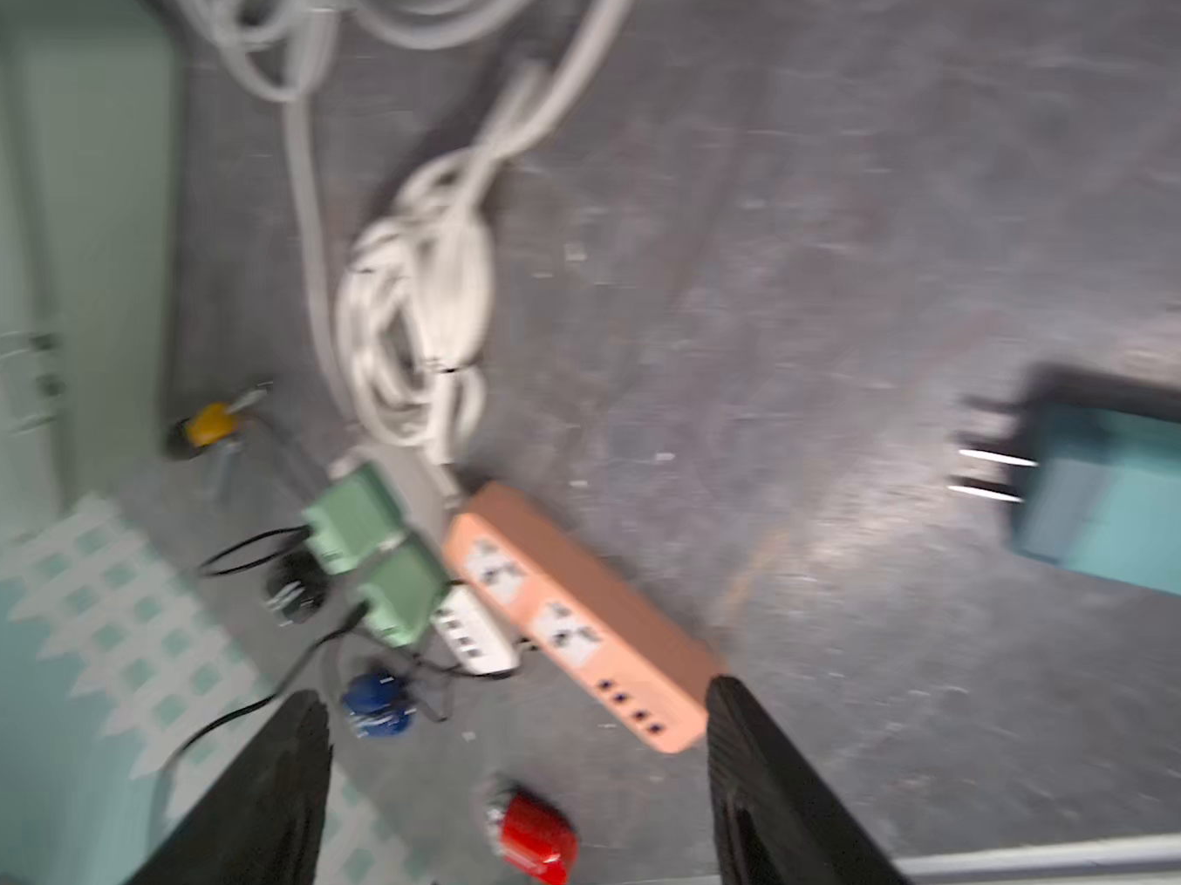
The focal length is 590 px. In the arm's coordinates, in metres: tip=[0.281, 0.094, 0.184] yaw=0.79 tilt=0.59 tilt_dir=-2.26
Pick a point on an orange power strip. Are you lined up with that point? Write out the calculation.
Orange power strip: at (625, 652)
Where the gripper would land: (774, 347)
Offset right in the picture ≈ -0.033 m
Offset up in the picture ≈ -0.156 m
Picture right, in the arm's axes = (cos(yaw), sin(yaw)) = (cos(0.79), sin(0.79)) = (0.704, 0.710)
Picture up, in the arm's axes = (-sin(yaw), cos(yaw)) = (-0.710, 0.704)
Move = offset right * picture right + offset up * picture up = -0.033 * (0.704, 0.710) + (-0.156) * (-0.710, 0.704) = (0.088, -0.133) m
Goal = tip + move = (0.281, 0.094) + (0.088, -0.133) = (0.369, -0.039) m
Distance to move = sqrt(0.088^2 + (-0.133)^2) = 0.159 m
Lined up (within 0.02 m)? 0.159 >= 0.02, so no
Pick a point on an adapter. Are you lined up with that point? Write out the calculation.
Adapter: at (1143, 500)
Where the gripper would land: (774, 347)
Offset right in the picture ≈ 0.103 m
Offset up in the picture ≈ -0.008 m
Picture right, in the arm's axes = (cos(yaw), sin(yaw)) = (cos(0.79), sin(0.79)) = (0.704, 0.710)
Picture up, in the arm's axes = (-sin(yaw), cos(yaw)) = (-0.710, 0.704)
Move = offset right * picture right + offset up * picture up = 0.103 * (0.704, 0.710) + (-0.008) * (-0.710, 0.704) = (0.078, 0.067) m
Goal = tip + move = (0.281, 0.094) + (0.078, 0.067) = (0.359, 0.161) m
Distance to move = sqrt(0.078^2 + 0.067^2) = 0.103 m
Lined up (within 0.02 m)? 0.103 >= 0.02, so no
